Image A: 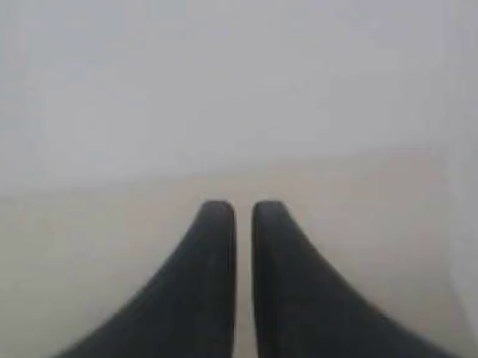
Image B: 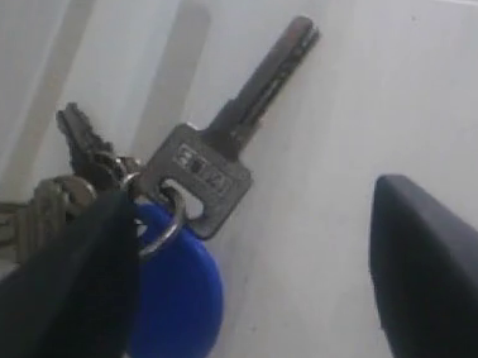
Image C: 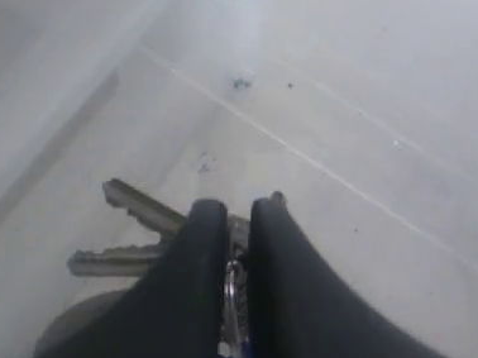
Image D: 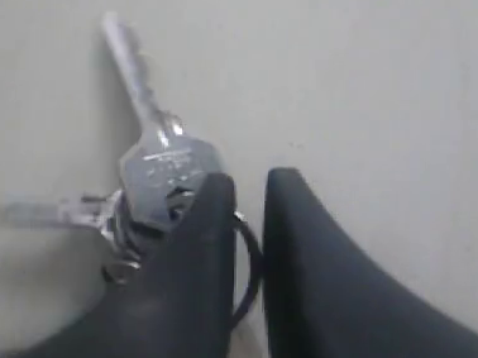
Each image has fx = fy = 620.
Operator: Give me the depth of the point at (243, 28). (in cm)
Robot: 15.2
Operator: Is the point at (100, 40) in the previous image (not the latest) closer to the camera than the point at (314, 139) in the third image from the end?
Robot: no
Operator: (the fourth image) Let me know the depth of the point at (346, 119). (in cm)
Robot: 14.9
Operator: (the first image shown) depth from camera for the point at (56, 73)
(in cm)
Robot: 51.9
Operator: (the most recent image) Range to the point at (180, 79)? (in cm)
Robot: 15.0
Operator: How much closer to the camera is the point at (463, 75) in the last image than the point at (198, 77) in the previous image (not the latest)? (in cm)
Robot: 14.1
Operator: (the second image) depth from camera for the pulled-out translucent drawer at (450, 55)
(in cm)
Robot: 23.1
